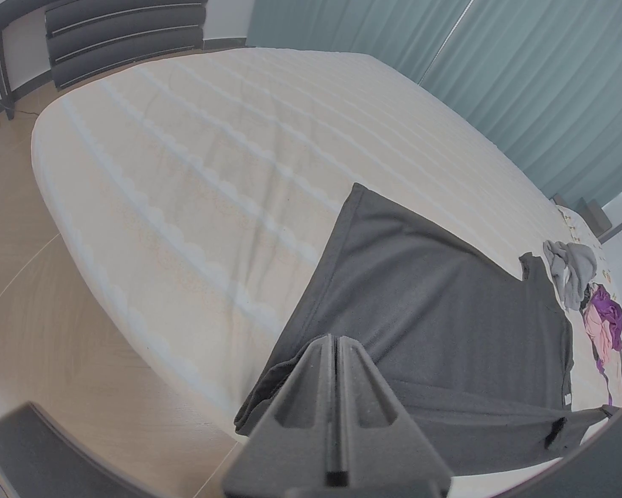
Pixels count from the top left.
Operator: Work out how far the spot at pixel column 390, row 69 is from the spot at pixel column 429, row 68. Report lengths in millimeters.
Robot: approx. 393 millimeters
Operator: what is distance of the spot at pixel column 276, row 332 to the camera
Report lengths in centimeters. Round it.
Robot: approx. 18 centimeters
